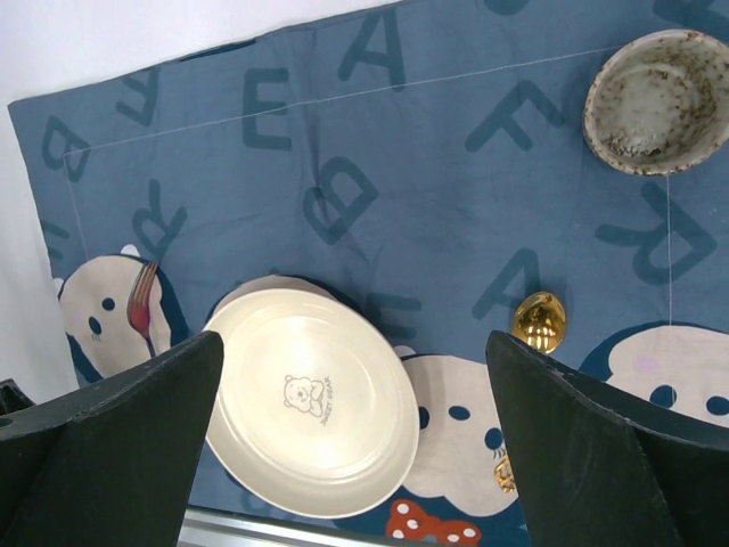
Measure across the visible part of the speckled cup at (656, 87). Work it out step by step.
Real size ≈ 7.1 cm
Endpoints: (656, 33), (656, 174)
Size in the image = 174 − 33 = 141 px
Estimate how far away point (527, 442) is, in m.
0.114
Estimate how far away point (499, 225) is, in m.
0.303
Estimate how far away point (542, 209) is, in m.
0.292
